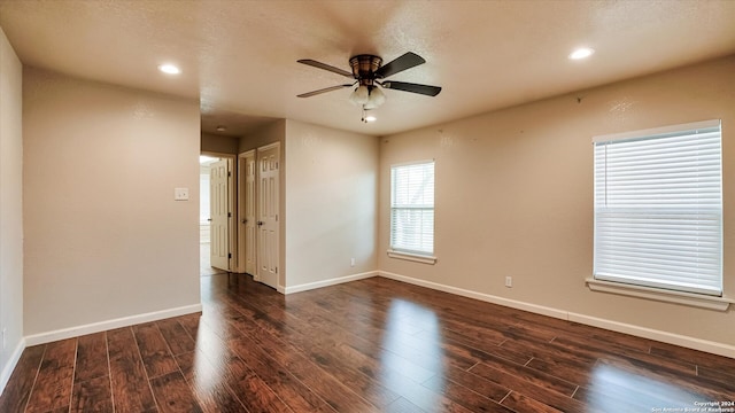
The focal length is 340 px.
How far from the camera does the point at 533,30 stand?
230 centimetres

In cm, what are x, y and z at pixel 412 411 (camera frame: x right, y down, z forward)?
(27, 123, 204)

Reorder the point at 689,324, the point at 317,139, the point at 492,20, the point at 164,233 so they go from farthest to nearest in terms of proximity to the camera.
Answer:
the point at 317,139, the point at 164,233, the point at 689,324, the point at 492,20

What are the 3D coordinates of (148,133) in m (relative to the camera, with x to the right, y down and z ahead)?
(-2.26, -0.75, 3.50)

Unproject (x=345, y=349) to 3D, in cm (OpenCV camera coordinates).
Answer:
(-19, 122, 290)

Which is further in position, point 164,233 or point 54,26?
point 164,233

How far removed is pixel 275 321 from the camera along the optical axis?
3.56 metres

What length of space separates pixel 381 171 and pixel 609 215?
11.0 feet

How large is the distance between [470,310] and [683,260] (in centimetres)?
199

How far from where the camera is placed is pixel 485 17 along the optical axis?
2154 millimetres

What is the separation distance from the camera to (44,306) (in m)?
3.00

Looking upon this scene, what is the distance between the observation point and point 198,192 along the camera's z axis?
12.4 ft

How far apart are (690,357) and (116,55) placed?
17.0 ft

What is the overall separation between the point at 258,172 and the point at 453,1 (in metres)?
4.12

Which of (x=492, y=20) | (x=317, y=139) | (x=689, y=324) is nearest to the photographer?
(x=492, y=20)

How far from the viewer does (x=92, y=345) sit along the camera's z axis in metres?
2.94

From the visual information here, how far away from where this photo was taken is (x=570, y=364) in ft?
8.61

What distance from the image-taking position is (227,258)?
618cm

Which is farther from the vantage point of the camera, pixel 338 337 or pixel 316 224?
pixel 316 224

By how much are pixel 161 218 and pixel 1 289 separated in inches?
54.1

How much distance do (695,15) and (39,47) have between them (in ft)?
14.8

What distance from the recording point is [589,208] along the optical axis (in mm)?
3453

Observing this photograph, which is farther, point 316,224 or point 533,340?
point 316,224
